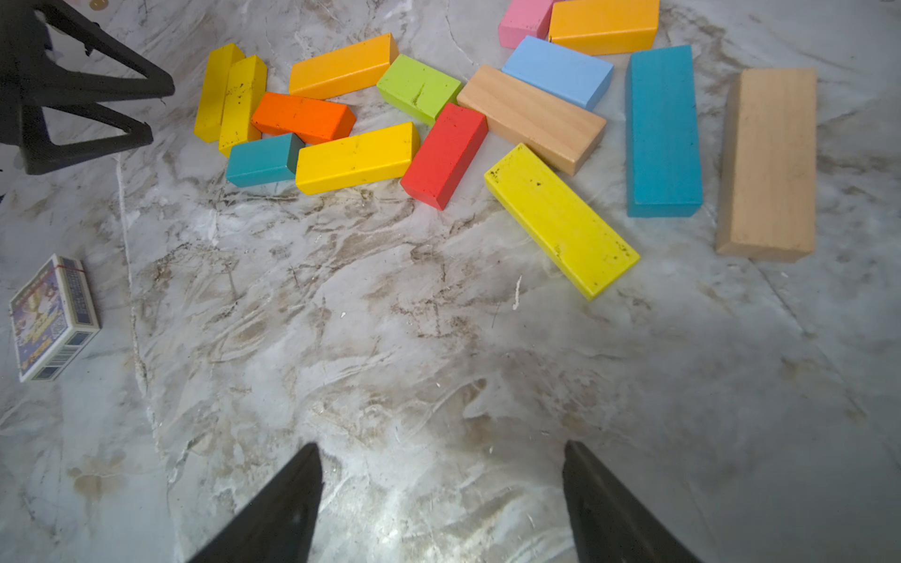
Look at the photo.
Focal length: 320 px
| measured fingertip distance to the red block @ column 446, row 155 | 16.0 cm |
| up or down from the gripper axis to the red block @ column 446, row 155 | up |
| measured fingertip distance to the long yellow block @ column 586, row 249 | 11.5 cm |
